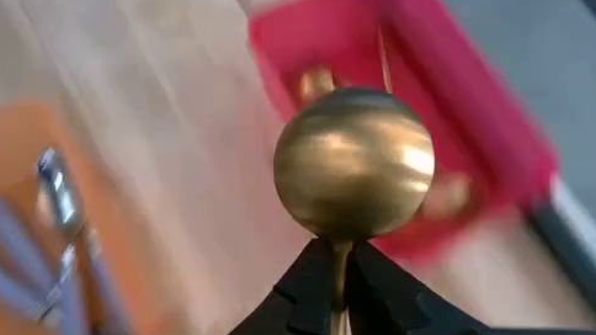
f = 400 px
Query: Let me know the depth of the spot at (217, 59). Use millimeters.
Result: 321 mm
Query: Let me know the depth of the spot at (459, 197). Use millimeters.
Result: 254 mm
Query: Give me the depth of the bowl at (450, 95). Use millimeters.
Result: 297 mm
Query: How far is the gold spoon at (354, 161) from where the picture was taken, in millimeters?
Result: 94 mm
